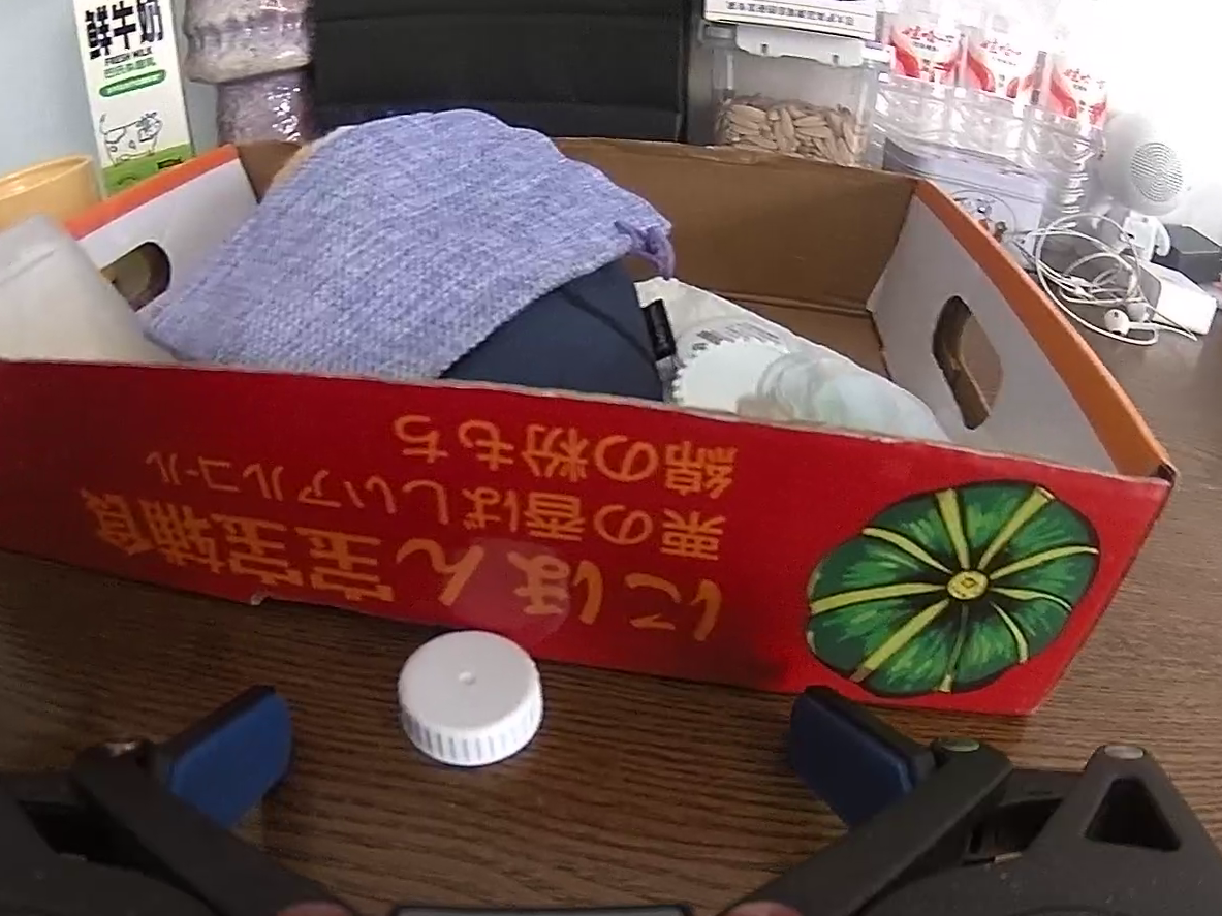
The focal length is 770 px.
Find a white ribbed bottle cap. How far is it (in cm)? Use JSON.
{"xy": [470, 712], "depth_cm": 14.7}
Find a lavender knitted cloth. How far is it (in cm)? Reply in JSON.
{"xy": [398, 255], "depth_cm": 17.7}
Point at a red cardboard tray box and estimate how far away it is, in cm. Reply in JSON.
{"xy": [439, 513], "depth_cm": 14.5}
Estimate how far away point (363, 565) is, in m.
0.159
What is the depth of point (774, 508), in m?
0.128
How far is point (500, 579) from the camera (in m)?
0.153
